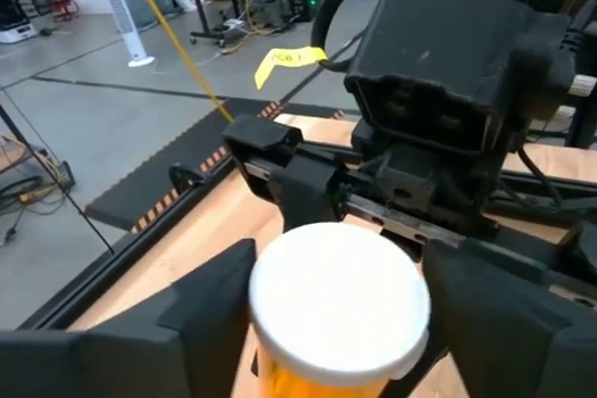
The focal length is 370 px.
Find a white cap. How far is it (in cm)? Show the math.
Position in the image: (271, 298)
Edges: (250, 309), (430, 309)
Apparent size = 430 - 250 = 180 px
True size: about 4.3 cm
Distance = focal length * true size / apparent size = 370 * 4.3 / 180 = 8.8 cm
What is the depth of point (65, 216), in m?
2.042
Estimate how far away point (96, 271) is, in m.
0.453
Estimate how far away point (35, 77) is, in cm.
419.3
